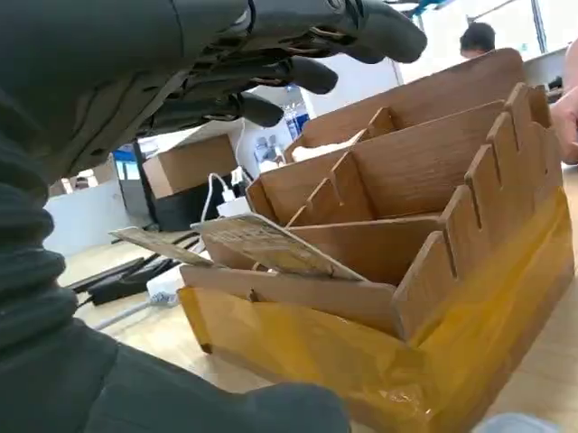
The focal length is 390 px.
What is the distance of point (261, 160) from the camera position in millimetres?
1007

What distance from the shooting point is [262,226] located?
12.5cm

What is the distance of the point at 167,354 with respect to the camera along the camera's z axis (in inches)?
12.41

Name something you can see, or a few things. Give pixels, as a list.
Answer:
- box [447,244]

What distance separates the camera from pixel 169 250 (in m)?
0.254

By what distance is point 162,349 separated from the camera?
12.97 inches

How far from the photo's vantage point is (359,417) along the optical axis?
0.164 meters

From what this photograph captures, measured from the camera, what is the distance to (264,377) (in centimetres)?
22.9

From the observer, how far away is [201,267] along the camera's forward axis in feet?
0.816
